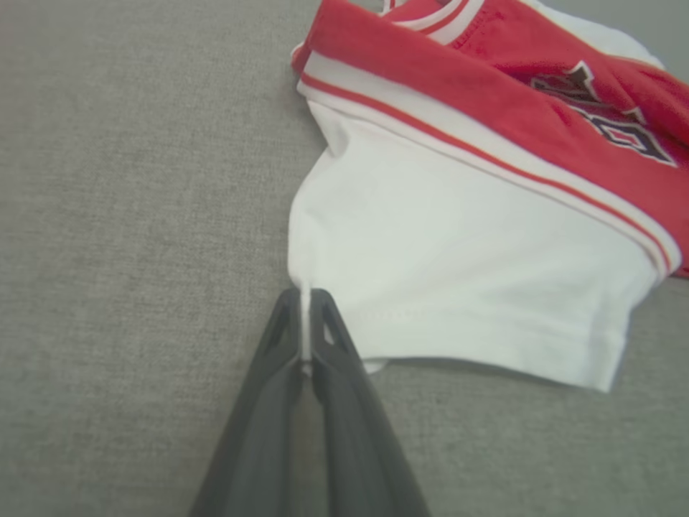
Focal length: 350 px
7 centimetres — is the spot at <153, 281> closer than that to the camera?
No

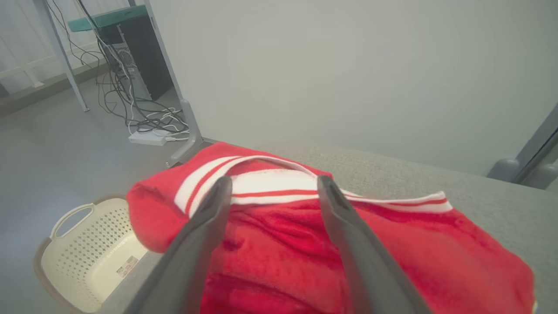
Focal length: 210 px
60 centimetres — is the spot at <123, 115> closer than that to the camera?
No

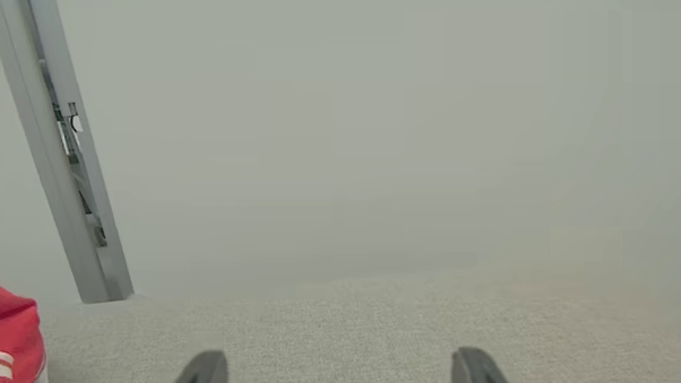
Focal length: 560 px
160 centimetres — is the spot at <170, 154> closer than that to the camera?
Yes

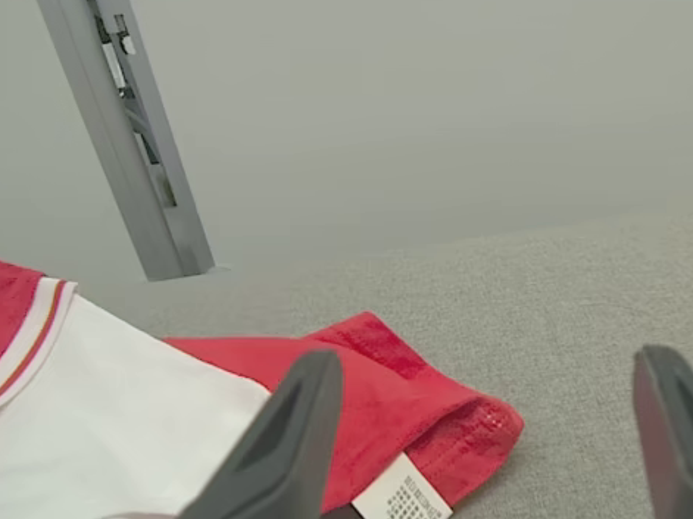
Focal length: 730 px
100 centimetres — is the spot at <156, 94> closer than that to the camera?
Yes

